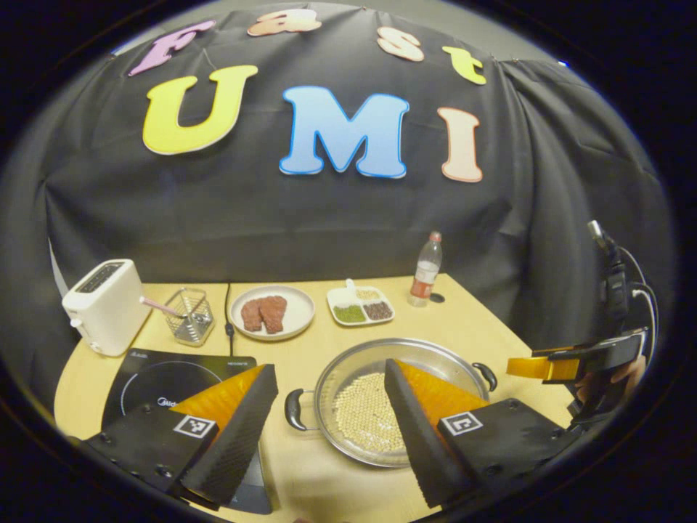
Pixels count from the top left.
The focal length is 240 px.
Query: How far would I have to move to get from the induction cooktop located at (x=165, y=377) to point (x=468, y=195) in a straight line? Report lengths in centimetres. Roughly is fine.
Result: My estimate is 105 centimetres.
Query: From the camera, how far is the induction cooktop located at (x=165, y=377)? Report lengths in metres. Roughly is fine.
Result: 0.27 metres.
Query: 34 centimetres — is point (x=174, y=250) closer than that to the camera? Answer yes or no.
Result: No.
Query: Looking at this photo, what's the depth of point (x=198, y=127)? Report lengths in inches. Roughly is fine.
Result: 17 inches from the camera.
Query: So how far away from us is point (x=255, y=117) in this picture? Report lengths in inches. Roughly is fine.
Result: Roughly 19 inches.
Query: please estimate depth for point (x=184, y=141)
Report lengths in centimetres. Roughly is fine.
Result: Maybe 44 centimetres.
